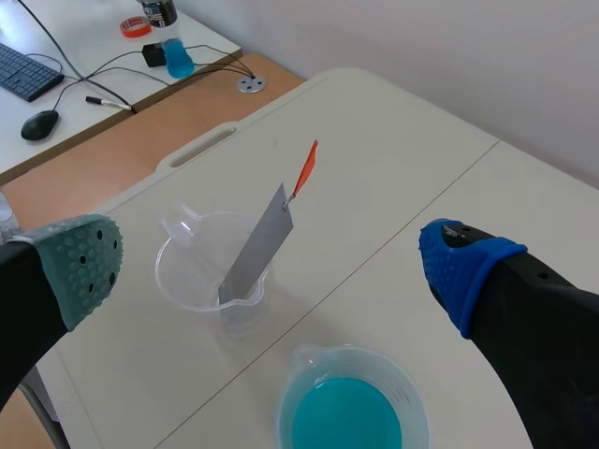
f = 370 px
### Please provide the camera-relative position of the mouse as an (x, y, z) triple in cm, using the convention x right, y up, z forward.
(-61.7, 22.3, 83.8)

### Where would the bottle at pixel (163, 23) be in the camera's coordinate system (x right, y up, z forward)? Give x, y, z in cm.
(-32.9, 46.3, 84.1)

